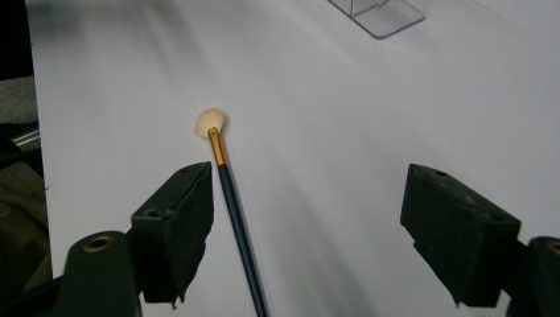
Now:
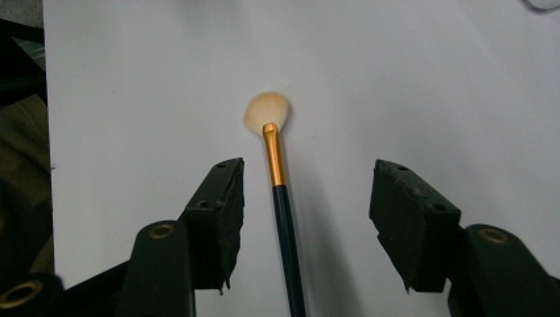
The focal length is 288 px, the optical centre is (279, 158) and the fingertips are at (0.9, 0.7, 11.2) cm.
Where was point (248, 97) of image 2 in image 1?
[197, 113]
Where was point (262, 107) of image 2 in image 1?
[205, 118]
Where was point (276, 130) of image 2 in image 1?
[217, 131]
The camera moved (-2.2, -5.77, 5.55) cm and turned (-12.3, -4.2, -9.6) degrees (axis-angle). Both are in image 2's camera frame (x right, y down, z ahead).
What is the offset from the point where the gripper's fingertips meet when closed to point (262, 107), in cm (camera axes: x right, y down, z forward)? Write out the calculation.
Same point in image 1: (205, 118)
Lens distortion: small
With the camera's turn undone = (205, 118) rotated by (12.3, 4.2, 9.6) degrees = (237, 43)
Parallax in y = 43 - 107 = -64 px
Pixels from centre = 43 - 158 = -115 px
Depth = (focal length * move down - pixels from centre * move ahead) / parallax = (288 * (-5.77) - (-115) * 5.55) / (-64) = (-1661.76 - (-638.25)) / (-64) = -1023.51 / (-64) = 16.0 cm
Right of the camera = (x - centre x) * depth / focal length = (262 - 279) * 16.0 / 288 = -0.9 cm
Down from the camera = (y - centre y) * depth / focal length = (107 - 158) * 16.0 / 288 = -2.8 cm
From the fingertips = (right, down, depth) - fingertips = (-0.9, -2.8, 16.0) - (0.9, 0.7, 11.2) = (-1.8, -3.5, 4.8) cm
Is that point where the fingertips would close? no
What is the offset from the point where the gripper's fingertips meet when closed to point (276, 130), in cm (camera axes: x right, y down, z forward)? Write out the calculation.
Same point in image 1: (217, 131)
Lens distortion: small
With the camera's turn undone = (217, 131) rotated by (12.3, 4.2, 9.6) degrees = (247, 59)
Parallax in y = 59 - 130 = -71 px
Pixels from centre = 59 - 158 = -99 px
Depth = (focal length * move down - pixels from centre * move ahead) / parallax = (288 * (-5.77) - (-99) * 5.55) / (-71) = (-1661.76 - (-549.45)) / (-71) = -1112.31 / (-71) = 15.7 cm
Right of the camera = (x - centre x) * depth / focal length = (276 - 279) * 15.7 / 288 = -0.2 cm
Down from the camera = (y - centre y) * depth / focal length = (130 - 158) * 15.7 / 288 = -1.5 cm
From the fingertips = (right, down, depth) - fingertips = (-0.2, -1.5, 15.7) - (0.9, 0.7, 11.2) = (-1.1, -2.2, 4.5) cm
Is that point where the fingertips would close? no
